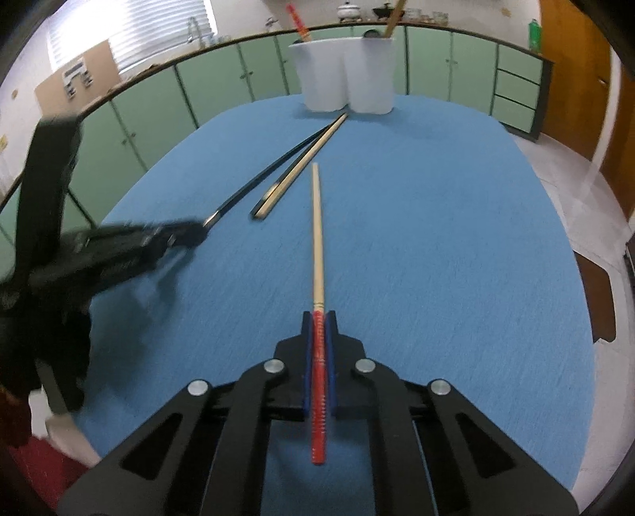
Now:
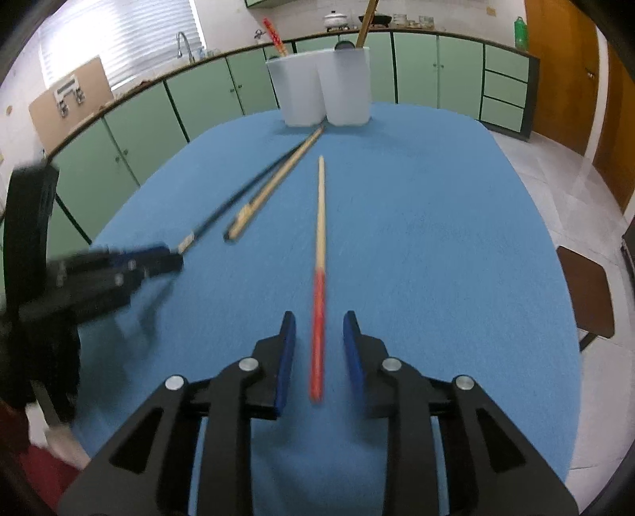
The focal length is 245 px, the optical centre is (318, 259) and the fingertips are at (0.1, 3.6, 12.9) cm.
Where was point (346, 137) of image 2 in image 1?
[369, 123]
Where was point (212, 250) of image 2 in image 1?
[237, 227]
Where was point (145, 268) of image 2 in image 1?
[172, 235]
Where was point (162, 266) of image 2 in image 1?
[187, 238]
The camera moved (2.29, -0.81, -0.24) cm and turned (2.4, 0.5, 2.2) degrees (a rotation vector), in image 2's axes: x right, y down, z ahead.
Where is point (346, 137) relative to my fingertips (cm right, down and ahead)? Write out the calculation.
Match in image 1: (369, 123)
Lens distortion: too large to triangulate
Depth by eye ≈ 29.4 cm
Right of the camera ≈ 3.7 cm
Down from the camera ≈ -16.3 cm
Offset = (right, down, depth) − fingertips = (3.7, -16.3, 29.4) − (0.1, 3.6, 12.9) = (3.6, -19.9, 16.5) cm
Would closing now pinch that exact spot? no
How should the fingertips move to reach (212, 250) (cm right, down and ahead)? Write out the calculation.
Match in image 1: (237, 227)
Lens distortion: too large to triangulate
Depth by eye ≈ 19.4 cm
Right of the camera ≈ -9.0 cm
Down from the camera ≈ -0.8 cm
Offset = (right, down, depth) − fingertips = (-9.0, -0.8, 19.4) − (0.1, 3.6, 12.9) = (-9.1, -4.4, 6.5) cm
Would closing now pinch that exact spot? no
